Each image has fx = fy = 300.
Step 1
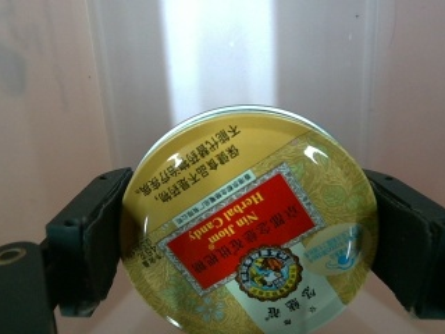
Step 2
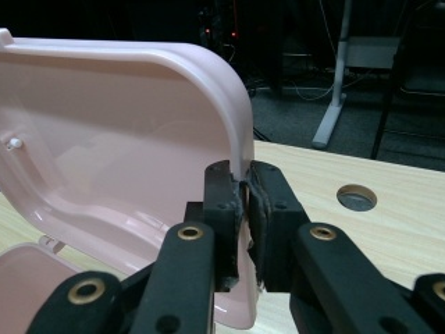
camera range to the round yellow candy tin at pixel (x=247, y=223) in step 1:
67mm.
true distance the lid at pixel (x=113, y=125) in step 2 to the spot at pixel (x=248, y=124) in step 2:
101mm.
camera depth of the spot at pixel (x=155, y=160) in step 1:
65mm.
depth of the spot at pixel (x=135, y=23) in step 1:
152mm.
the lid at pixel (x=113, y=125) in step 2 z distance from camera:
170mm.
